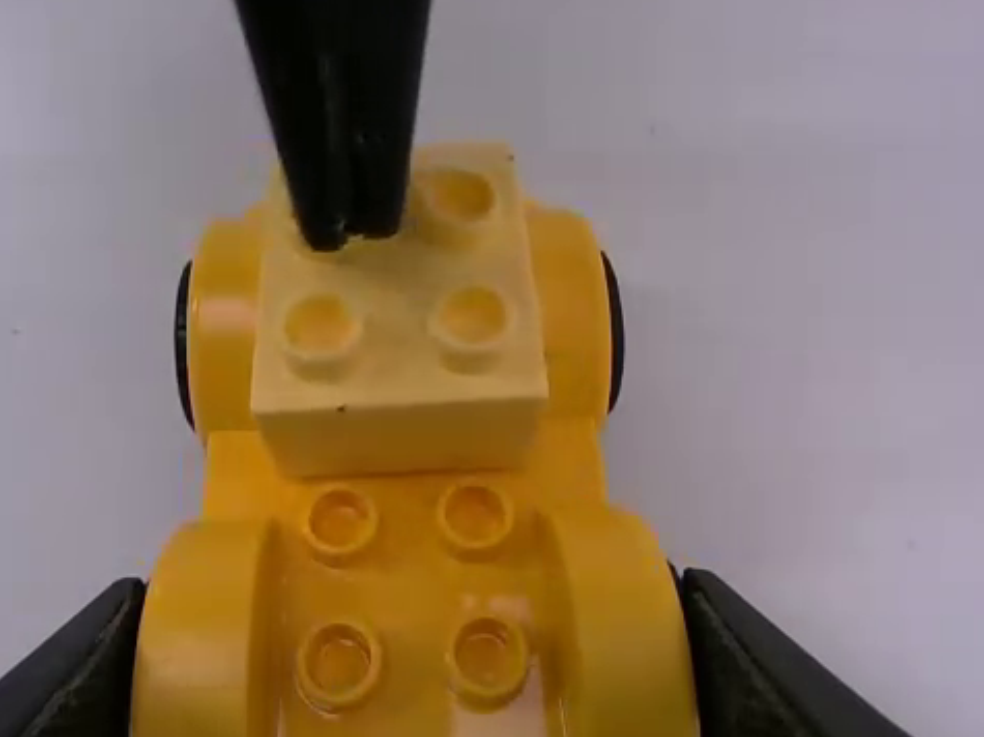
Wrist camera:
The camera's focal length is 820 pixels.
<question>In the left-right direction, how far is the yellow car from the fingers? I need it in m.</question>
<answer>Left by 0.001 m</answer>
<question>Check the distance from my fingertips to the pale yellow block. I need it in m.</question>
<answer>0.040 m</answer>
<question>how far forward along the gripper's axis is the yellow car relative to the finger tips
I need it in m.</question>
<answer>0.007 m</answer>
